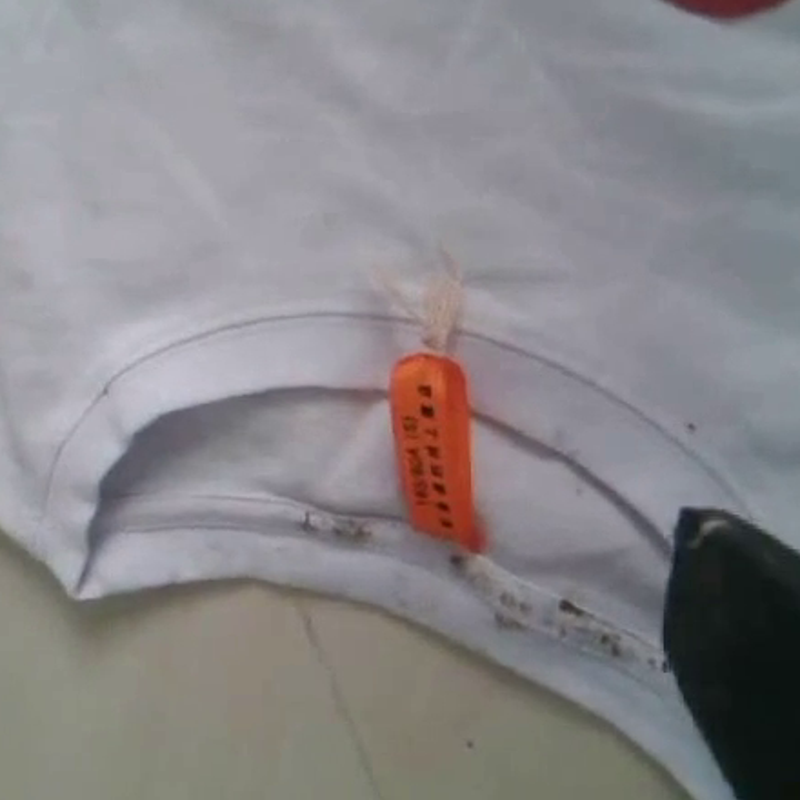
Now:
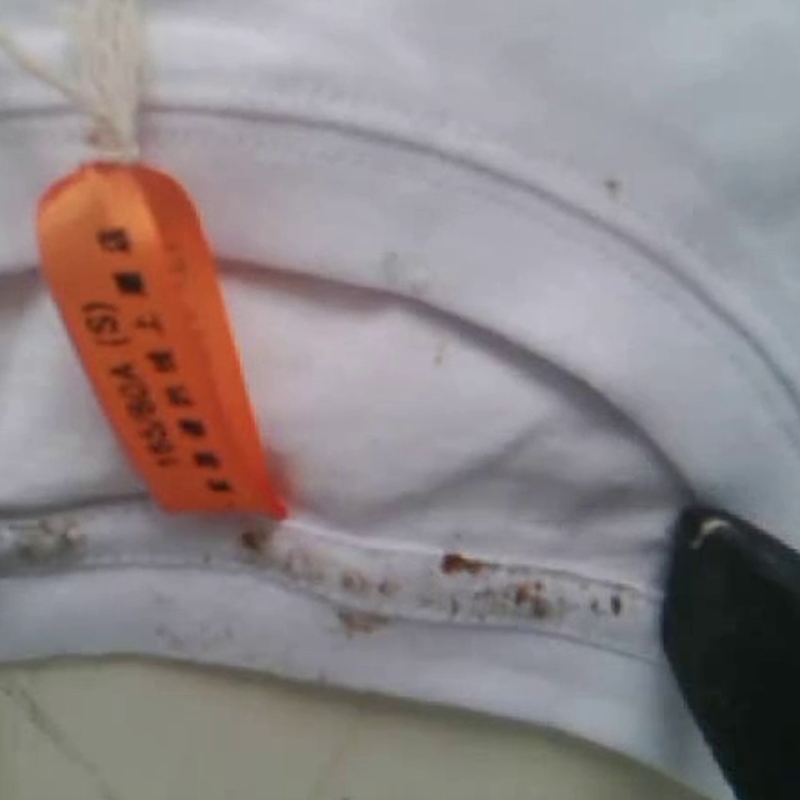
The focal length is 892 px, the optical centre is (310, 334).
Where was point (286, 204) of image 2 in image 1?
[512, 392]
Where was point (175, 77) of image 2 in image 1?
[470, 319]
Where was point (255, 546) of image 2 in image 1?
[456, 563]
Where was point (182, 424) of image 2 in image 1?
[435, 485]
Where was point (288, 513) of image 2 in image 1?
[479, 550]
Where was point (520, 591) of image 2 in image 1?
[605, 636]
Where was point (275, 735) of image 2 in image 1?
[443, 679]
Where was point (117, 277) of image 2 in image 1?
[422, 407]
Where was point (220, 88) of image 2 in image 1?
[491, 329]
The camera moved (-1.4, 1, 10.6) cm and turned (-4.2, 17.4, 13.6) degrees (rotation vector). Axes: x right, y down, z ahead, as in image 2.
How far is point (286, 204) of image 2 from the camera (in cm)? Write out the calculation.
Match in image 1: (512, 392)
Lens distortion: small
With the camera's turn undone = (512, 392) rotated by (4.2, -17.4, -13.6) degrees = (240, 310)
Disparity in y = 310 - 204 = 106 px
Pixels from centre = 310 - 334 = -24 px
Depth = (focal length × move down - pixels from centre × move ahead) / disparity = (892 × 1 - (-24) × 10.6) / 106 = (892 - (-254.4)) / 106 = 1146.4 / 106 = 10.8 cm
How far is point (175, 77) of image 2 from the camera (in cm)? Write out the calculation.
Match in image 1: (470, 319)
Lens distortion: small
With the camera's turn undone = (470, 319) rotated by (4.2, -17.4, -13.6) degrees = (184, 249)
Disparity in y = 249 - 77 = 172 px
Pixels from centre = 249 - 334 = -85 px
Depth = (focal length × move down - pixels from centre × move ahead) / disparity = (892 × 1 - (-85) × 10.6) / 172 = (892 - (-901)) / 172 = 1793 / 172 = 10.4 cm
